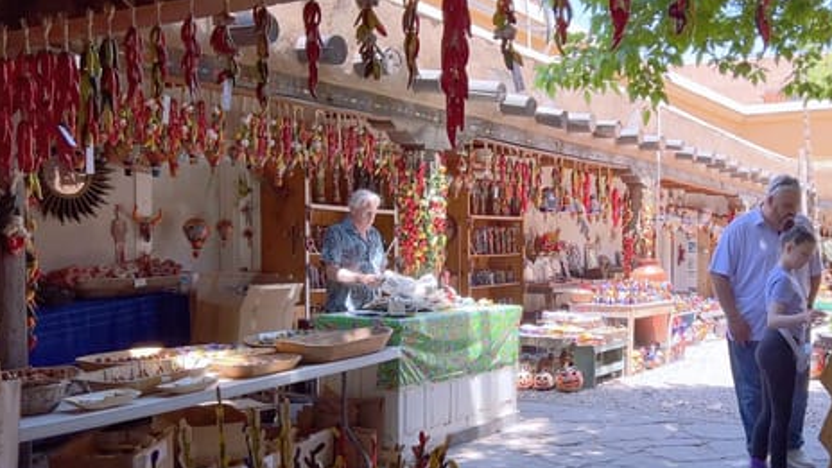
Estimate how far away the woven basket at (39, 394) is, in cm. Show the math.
Edge pixels: (3, 379), (75, 369)
True size ~ 27.1 cm
Apparent size = sqrt((75 - 3)**2 + (379 - 369)**2) = 73 px
Focal length ~ 880 px
Depth = focal length * true size / apparent size = 880 * 27.1 / 73 = 326.7 cm
